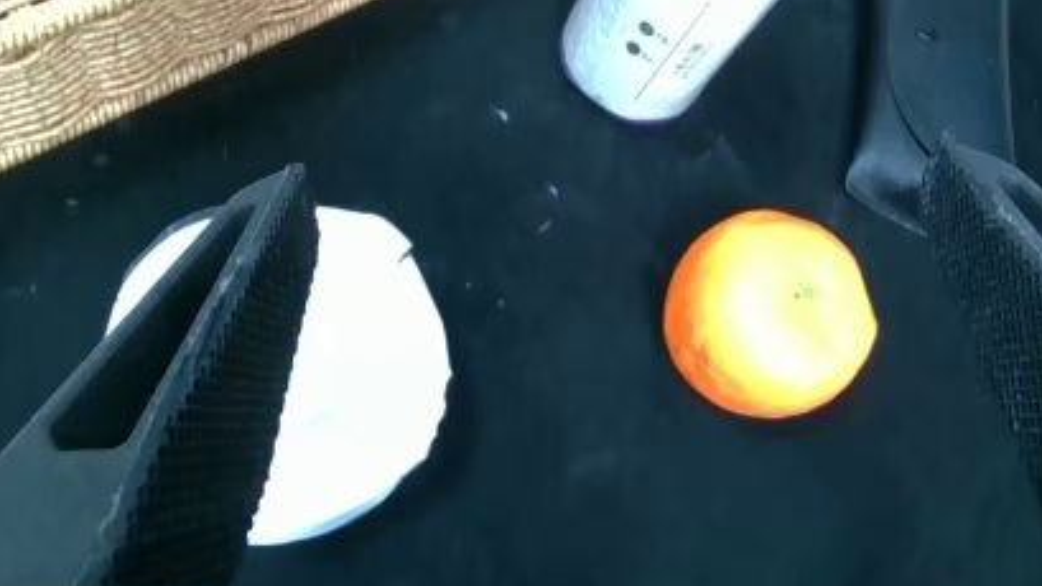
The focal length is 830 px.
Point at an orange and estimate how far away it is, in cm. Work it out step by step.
Position in the image: (768, 312)
Opposite edges: (677, 361), (859, 270)
Apparent span = sqrt((859 - 677)^2 + (361 - 270)^2) = 203 px
True span ≈ 7.3 cm
Depth = focal length * true span / apparent span = 830 * 7.3 / 203 = 29.8 cm
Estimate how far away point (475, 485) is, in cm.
27.6
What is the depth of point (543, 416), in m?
0.291
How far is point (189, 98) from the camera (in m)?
0.298
